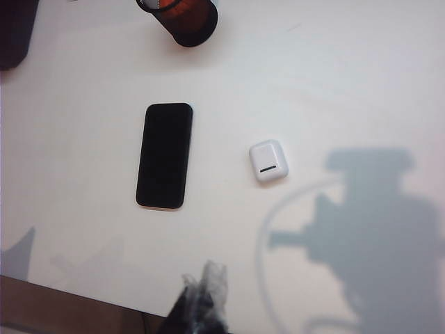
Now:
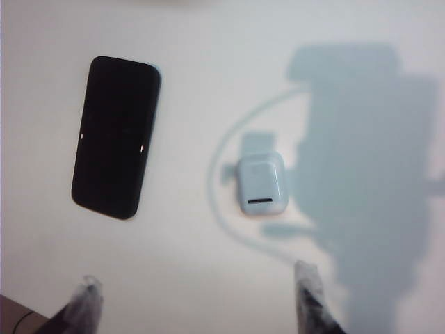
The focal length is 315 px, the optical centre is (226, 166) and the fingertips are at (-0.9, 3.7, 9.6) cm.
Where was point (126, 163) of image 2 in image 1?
[174, 169]
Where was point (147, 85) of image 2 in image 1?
[184, 117]
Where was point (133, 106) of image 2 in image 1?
[176, 131]
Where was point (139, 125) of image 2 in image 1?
[181, 142]
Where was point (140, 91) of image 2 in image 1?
[180, 120]
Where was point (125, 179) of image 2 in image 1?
[174, 180]
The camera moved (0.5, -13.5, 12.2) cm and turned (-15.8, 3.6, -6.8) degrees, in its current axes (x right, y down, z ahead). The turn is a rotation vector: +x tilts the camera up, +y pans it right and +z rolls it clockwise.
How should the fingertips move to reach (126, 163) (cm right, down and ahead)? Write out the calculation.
In image 1: (174, 169)
Lens distortion: small
With the camera's turn undone = (174, 169) rotated by (15.8, -3.6, 6.8) degrees = (156, 72)
Shift in y = 72 - 163 = -91 px
Pixels from centre = 72 - 166 = -94 px
Depth = (focal length * move down - pixels from centre * move ahead) / shift = (315 * (-13.5) - (-94) * 12.2) / (-91) = (-4252.5 - (-1146.8)) / (-91) = -3105.7 / (-91) = 34.1 cm
Right of the camera = (x - centre x) * depth / focal length = (126 - 226) * 34.1 / 315 = -10.8 cm
Down from the camera = (y - centre y) * depth / focal length = (163 - 166) * 34.1 / 315 = -0.3 cm
From the fingertips = (right, down, depth) - fingertips = (-10.8, -0.3, 34.1) - (-0.9, 3.7, 9.6) = (-9.9, -4.0, 24.5) cm
Between the fingers? no
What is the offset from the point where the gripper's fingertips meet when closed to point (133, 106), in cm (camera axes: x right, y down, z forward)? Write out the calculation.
In image 1: (176, 131)
Lens distortion: small
With the camera's turn undone = (176, 131) rotated by (15.8, -3.6, 6.8) degrees = (161, 29)
Shift in y = 29 - 106 = -77 px
Pixels from centre = 29 - 166 = -137 px
Depth = (focal length * move down - pixels from centre * move ahead) / shift = (315 * (-13.5) - (-137) * 12.2) / (-77) = (-4252.5 - (-1671.4)) / (-77) = -2581.1 / (-77) = 33.5 cm
Right of the camera = (x - centre x) * depth / focal length = (133 - 226) * 33.5 / 315 = -9.9 cm
Down from the camera = (y - centre y) * depth / focal length = (106 - 166) * 33.5 / 315 = -6.4 cm
From the fingertips = (right, down, depth) - fingertips = (-9.9, -6.4, 33.5) - (-0.9, 3.7, 9.6) = (-9.0, -10.1, 23.9) cm
Between the fingers? no
